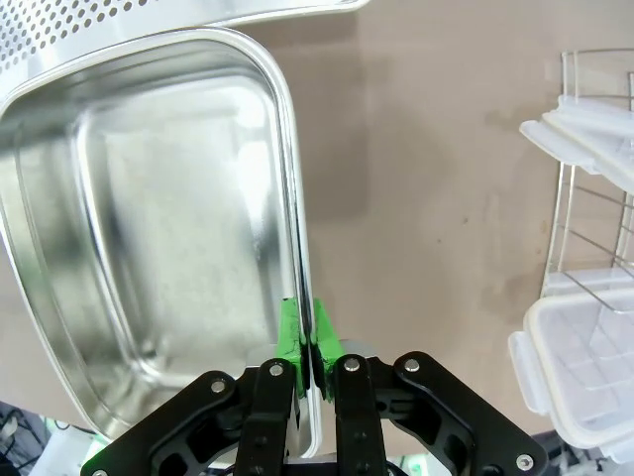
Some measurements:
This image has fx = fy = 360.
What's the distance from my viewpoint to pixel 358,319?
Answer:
31.7 cm.
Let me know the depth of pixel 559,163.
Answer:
25.4 cm.
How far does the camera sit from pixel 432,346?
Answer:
32.3 cm.
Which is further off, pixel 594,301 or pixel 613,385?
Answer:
Pixel 594,301.
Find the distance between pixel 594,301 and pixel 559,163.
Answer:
12.8 cm.
